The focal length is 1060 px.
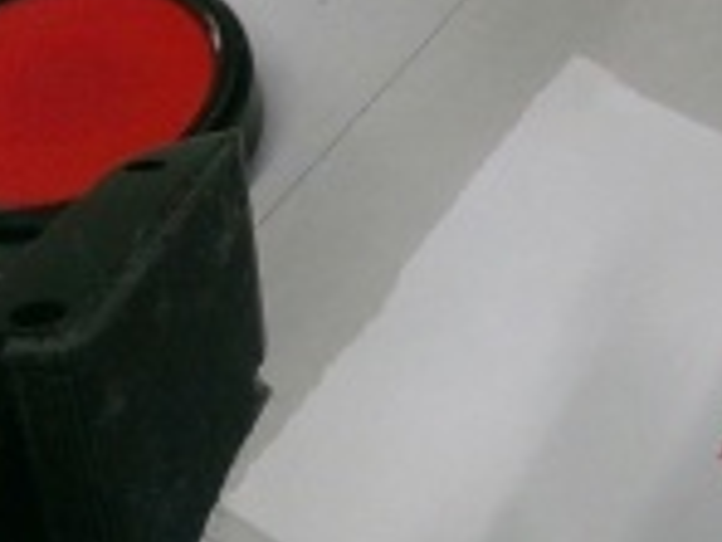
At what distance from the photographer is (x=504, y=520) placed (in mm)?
158

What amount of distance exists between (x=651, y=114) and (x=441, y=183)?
0.141 ft

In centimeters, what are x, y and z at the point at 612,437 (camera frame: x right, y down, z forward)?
(4.0, 2.6, 16.3)

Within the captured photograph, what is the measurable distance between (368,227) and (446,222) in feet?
0.046

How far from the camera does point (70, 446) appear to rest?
75mm

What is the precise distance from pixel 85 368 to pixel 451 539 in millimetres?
95

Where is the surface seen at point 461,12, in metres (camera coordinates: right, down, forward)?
(0.021, -0.054, 0.221)

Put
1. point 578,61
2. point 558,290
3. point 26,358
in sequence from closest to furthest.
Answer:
point 26,358 → point 558,290 → point 578,61

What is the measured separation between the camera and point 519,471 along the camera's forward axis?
6.40 inches

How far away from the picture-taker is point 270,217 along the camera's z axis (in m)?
0.198

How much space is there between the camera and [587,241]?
185 mm

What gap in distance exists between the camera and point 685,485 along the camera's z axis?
15.7cm

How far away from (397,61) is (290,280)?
0.180 feet

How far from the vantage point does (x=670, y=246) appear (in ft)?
0.596

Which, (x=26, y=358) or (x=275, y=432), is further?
(x=275, y=432)

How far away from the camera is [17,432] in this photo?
7.6cm

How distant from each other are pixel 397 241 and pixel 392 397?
3.1cm

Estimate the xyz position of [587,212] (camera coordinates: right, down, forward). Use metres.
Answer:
(0.041, -0.011, 0.188)

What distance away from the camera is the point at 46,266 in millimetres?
83

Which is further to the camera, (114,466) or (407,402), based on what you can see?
(407,402)

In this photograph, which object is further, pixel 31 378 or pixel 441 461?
pixel 441 461

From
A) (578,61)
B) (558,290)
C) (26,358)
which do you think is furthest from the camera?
(578,61)
